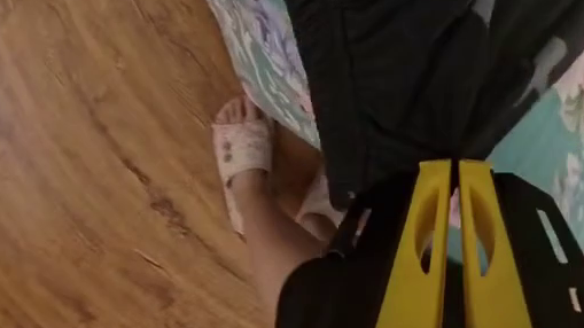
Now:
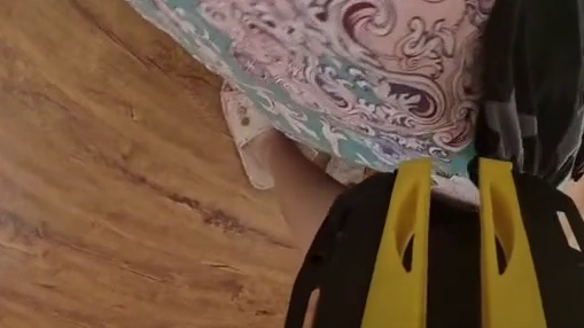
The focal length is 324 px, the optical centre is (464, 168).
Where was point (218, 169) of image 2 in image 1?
[179, 151]
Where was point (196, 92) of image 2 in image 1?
[181, 63]
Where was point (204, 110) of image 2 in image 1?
[184, 85]
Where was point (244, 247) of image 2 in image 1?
[187, 254]
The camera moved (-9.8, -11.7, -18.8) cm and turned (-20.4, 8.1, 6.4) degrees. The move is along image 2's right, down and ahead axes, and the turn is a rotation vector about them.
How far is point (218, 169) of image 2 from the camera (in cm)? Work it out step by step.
Match in image 1: (179, 151)
Lens distortion: too large to triangulate
Estimated depth ≈ 54.3 cm
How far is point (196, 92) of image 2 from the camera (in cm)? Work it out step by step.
Match in image 1: (181, 63)
Lens distortion: too large to triangulate
Estimated depth ≈ 46.1 cm
